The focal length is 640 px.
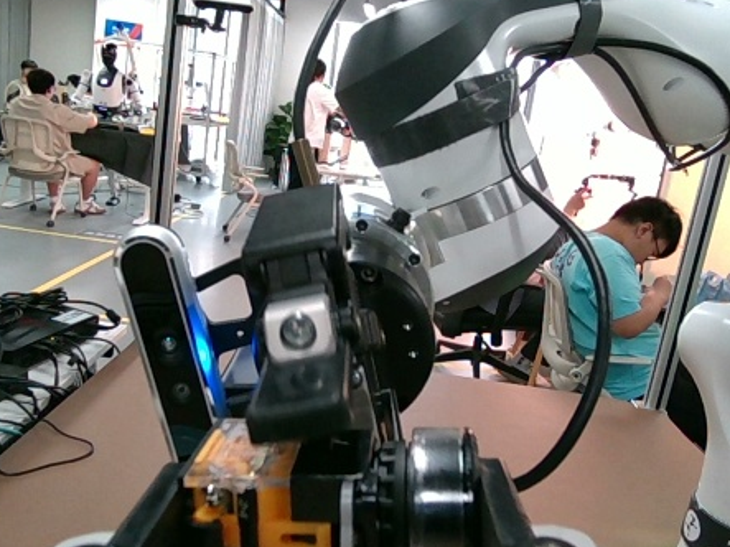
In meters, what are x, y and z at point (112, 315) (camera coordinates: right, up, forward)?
(-0.552, -0.091, 1.409)

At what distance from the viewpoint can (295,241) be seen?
175mm

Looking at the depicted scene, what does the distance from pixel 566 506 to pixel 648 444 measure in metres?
0.357

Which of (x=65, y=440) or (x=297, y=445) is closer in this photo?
(x=297, y=445)

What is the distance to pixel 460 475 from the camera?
14.1 centimetres

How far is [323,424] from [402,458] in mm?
20

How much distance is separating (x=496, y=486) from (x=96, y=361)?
1283mm

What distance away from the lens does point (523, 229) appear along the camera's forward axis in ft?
1.250

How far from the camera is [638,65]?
44.9cm

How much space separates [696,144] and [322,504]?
0.461m

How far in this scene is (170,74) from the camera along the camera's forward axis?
50.56 inches

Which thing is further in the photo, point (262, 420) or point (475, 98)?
point (475, 98)

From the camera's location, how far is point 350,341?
175mm

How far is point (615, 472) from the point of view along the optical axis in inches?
45.56

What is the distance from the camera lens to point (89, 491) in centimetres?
89.2

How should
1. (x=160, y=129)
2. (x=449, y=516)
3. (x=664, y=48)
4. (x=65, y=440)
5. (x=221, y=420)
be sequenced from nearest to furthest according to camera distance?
(x=449, y=516), (x=221, y=420), (x=664, y=48), (x=65, y=440), (x=160, y=129)

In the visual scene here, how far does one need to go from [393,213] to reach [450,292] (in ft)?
0.280

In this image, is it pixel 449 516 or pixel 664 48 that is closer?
pixel 449 516

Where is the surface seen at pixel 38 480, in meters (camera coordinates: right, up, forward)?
(-0.452, -0.286, 0.900)

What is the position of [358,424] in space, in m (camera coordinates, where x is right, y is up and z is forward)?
(-0.002, -0.036, 0.156)

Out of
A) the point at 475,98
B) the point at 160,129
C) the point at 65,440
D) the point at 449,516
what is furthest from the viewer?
the point at 160,129

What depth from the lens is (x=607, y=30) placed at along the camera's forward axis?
1.422 ft

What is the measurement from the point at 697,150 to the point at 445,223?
25.0cm
